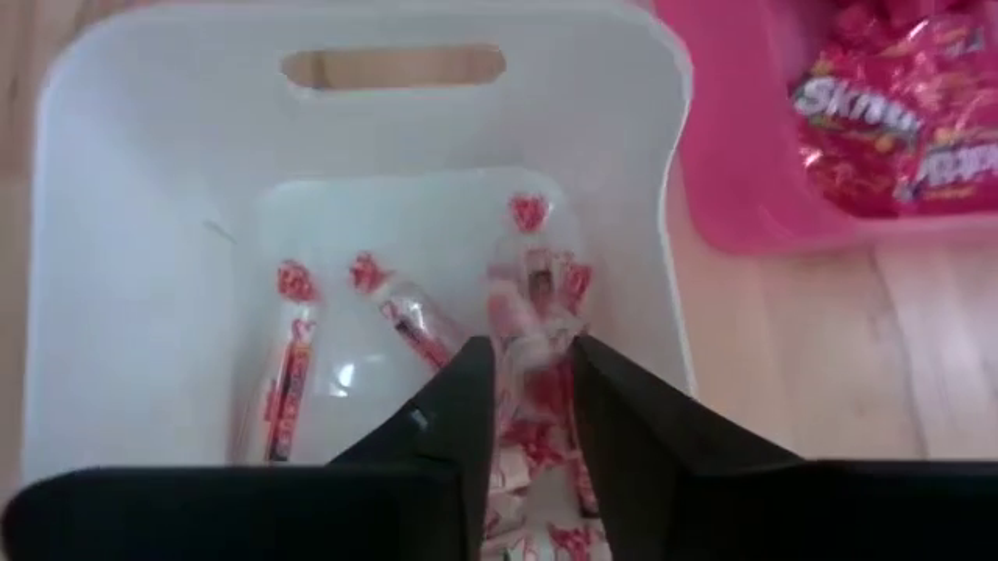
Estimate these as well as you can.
Input: how much do i slide the jaws over and up or down so they're lined up on the white bin at pixel [141, 186]
Measure in inches. No need to be exact.
Output: 4 inches left and 1 inch up.
Input: After a 0.5 inches push forward along its pointing axis, is the end effector still shy of the white bin at pixel [141, 186]?
Output: Yes.
